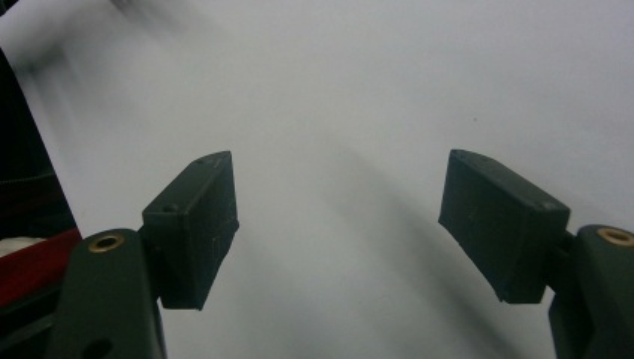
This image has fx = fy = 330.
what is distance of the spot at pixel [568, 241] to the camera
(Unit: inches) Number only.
2.8
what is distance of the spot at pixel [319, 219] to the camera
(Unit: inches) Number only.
6.0
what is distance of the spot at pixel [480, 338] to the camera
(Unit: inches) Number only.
4.4
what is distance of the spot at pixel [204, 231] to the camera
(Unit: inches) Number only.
3.1
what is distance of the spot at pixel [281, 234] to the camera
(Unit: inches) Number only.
6.1
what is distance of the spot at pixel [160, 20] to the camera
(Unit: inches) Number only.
10.9
